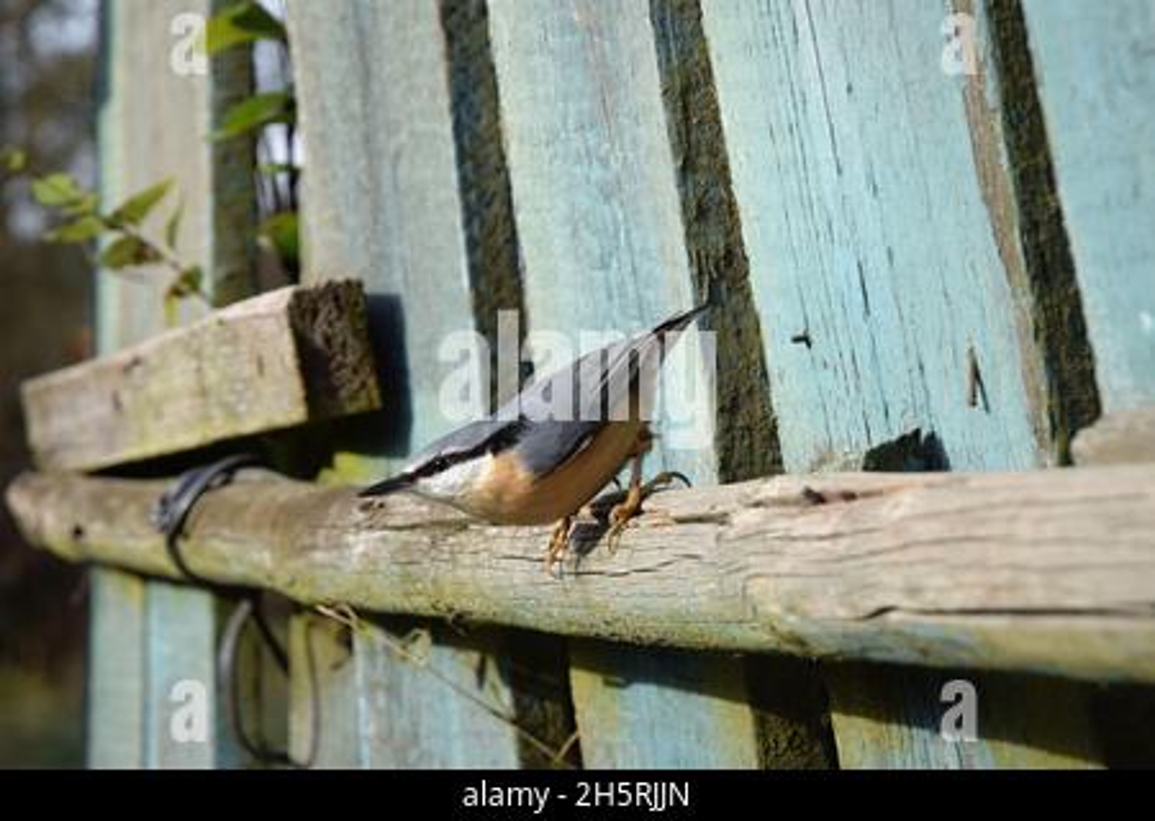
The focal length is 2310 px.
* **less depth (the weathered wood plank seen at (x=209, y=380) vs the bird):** The bird.
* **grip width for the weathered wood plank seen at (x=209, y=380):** 5 cm.
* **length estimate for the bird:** 12 cm.
